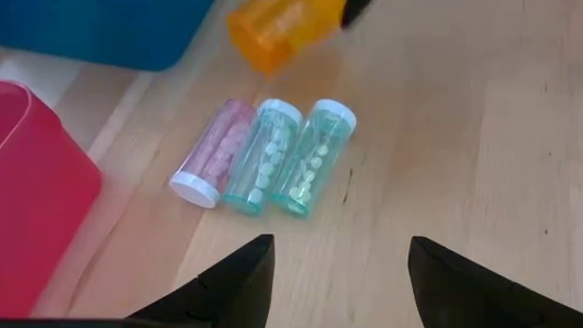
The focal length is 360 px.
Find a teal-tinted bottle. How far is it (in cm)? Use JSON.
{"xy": [331, 124], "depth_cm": 19.6}
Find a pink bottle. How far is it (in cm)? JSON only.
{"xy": [199, 180], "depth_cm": 18.5}
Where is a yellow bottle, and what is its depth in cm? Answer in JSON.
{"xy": [281, 21], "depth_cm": 20.5}
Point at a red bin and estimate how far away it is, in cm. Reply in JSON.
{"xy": [27, 174], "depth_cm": 16.4}
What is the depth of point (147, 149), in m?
0.23
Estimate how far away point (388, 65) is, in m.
0.24
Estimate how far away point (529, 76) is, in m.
0.23
